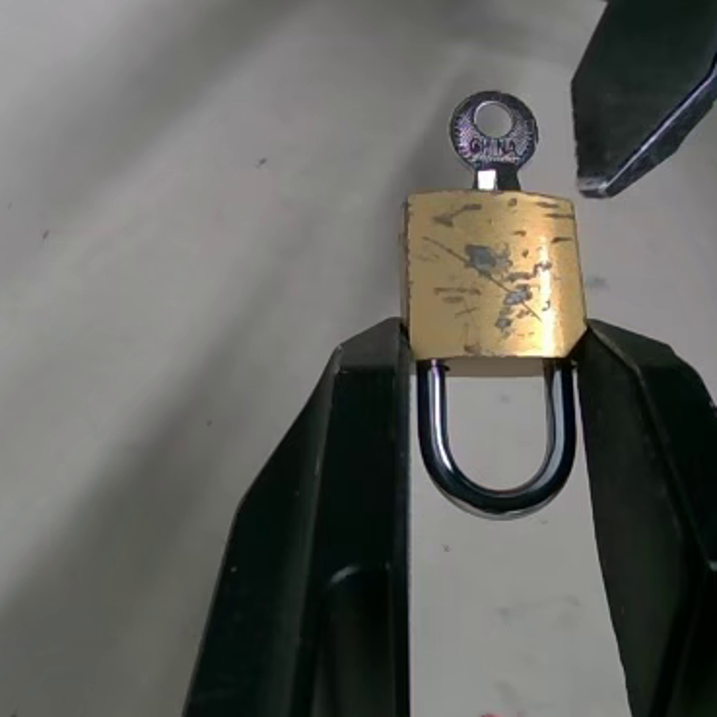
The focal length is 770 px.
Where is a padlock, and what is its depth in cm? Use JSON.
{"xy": [494, 276], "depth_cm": 9.0}
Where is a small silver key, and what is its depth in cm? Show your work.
Pixel: (494, 158)
Edge pixels: (451, 140), (535, 140)
Apparent size = 535 - 451 = 84 px
Actual size ≈ 1.1 cm
Depth = focal length × actual size / apparent size = 770 × 1.1 / 84 = 10.1 cm
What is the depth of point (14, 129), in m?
0.163
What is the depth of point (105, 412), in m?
0.140
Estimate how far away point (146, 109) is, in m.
0.181
